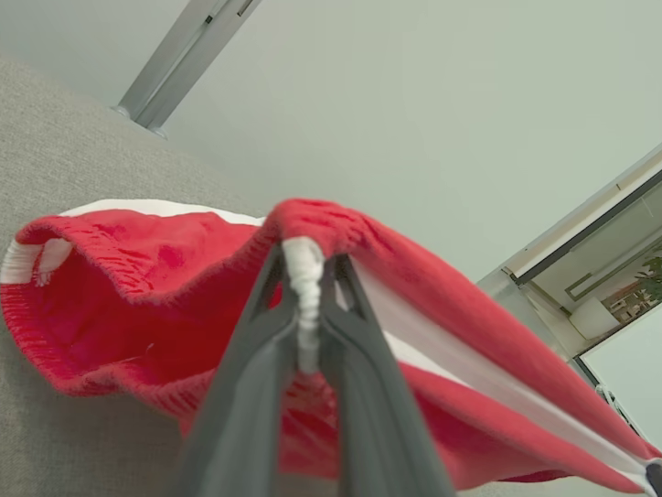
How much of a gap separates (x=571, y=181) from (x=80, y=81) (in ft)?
3.583

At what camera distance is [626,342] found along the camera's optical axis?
395.7cm

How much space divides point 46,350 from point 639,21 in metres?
1.104

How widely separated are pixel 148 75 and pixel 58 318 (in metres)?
0.578

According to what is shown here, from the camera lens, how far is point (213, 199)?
1.337ft

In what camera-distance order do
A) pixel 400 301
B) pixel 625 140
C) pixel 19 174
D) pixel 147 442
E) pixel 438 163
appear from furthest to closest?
pixel 625 140, pixel 438 163, pixel 19 174, pixel 147 442, pixel 400 301

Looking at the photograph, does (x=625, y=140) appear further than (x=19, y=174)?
Yes

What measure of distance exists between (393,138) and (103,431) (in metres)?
0.789

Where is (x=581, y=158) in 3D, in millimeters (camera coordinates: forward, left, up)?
(1090, -593, 214)

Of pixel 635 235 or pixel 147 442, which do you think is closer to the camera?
pixel 147 442

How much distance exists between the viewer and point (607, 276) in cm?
436.2

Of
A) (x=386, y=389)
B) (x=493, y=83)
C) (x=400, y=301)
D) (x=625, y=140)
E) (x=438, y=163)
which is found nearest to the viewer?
(x=386, y=389)

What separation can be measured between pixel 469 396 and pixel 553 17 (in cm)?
90.2

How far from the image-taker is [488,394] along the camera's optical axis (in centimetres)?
12.6

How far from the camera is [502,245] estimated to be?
1233 millimetres

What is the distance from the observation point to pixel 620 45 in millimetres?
897

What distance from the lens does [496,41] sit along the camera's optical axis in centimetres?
80.8

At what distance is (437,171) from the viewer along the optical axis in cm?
98.3

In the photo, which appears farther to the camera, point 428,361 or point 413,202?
point 413,202

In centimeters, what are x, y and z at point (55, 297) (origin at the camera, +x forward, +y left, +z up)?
(19.9, 12.9, -2.3)

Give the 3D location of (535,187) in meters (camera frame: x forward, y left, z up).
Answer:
(1.109, -0.492, 0.150)

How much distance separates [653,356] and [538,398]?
4.534 meters

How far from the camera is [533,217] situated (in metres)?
1.188
